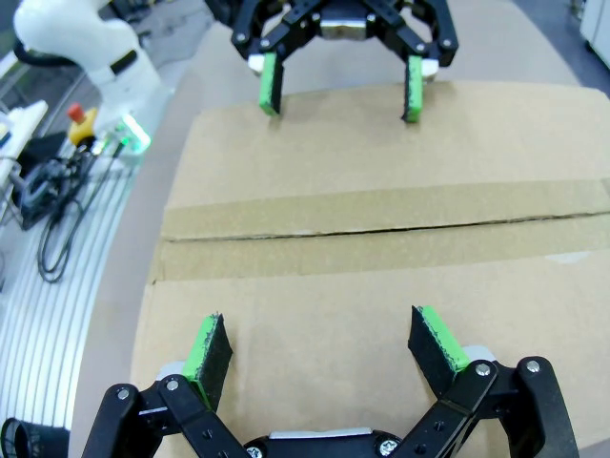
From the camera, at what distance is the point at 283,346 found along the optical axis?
5.72 inches

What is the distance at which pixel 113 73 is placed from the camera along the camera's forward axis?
0.474m

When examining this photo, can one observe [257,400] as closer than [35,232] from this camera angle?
Yes

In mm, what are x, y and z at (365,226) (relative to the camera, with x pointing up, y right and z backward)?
(5, 29, -168)

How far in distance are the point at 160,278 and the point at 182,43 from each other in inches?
104.01

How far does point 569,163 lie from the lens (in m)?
0.168

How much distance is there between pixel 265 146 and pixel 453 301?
0.141 meters

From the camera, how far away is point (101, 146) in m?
0.580

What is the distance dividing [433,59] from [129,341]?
1.110 feet

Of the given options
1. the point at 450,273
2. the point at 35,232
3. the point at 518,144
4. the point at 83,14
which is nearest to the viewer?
the point at 450,273

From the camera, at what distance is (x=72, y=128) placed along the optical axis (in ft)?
2.151

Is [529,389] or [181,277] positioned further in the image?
[181,277]

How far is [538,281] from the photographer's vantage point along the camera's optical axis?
0.447 feet

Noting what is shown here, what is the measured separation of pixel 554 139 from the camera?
17.5 cm

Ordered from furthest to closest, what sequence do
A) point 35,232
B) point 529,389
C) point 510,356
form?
point 35,232 → point 510,356 → point 529,389

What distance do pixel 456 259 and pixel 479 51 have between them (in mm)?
415

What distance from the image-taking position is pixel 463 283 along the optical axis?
5.66 inches

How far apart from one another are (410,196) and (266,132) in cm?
10.3

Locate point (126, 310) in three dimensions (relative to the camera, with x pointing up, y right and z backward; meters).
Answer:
(-0.072, -0.174, -0.302)

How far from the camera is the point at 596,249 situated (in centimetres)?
13.5

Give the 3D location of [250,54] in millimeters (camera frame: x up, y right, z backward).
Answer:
(123, -38, -213)

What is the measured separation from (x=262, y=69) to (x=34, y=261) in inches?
25.32
